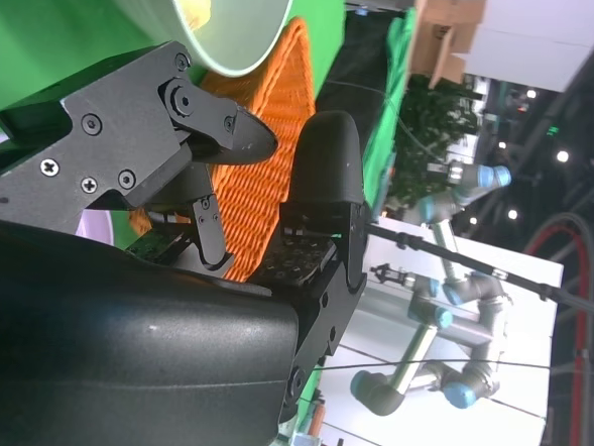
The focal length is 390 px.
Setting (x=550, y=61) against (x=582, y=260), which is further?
(x=582, y=260)

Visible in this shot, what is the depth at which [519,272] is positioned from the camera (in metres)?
1.96

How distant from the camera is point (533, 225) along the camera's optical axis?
519.4 centimetres

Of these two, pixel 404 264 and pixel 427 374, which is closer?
pixel 427 374

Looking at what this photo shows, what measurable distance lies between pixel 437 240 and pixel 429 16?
1345 mm

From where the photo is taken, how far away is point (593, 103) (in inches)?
172.37

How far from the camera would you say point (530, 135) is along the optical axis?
507.4 centimetres

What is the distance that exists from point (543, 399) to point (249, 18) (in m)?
2.09

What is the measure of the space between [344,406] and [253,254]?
1.68 m

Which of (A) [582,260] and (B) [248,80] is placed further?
(A) [582,260]

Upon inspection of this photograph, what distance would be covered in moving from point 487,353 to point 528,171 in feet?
14.12

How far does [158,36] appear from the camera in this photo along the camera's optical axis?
242 millimetres

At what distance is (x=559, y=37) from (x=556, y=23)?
0.354 feet

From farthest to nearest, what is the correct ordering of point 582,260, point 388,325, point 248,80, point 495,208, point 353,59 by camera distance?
point 495,208, point 582,260, point 388,325, point 353,59, point 248,80

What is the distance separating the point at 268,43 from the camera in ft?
1.06

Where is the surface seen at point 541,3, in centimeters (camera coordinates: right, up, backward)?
(140.2, 126.2, -218.2)

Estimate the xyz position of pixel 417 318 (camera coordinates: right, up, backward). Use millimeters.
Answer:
(466, -370, -1516)

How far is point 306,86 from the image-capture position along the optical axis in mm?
487

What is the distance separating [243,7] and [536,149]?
18.938ft

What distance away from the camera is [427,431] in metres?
1.80

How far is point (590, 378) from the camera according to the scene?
10.928 ft

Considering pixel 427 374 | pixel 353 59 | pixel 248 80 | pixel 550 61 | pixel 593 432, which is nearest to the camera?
pixel 248 80

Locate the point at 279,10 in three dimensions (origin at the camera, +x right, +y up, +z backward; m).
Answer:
(-0.015, 0.183, -0.332)
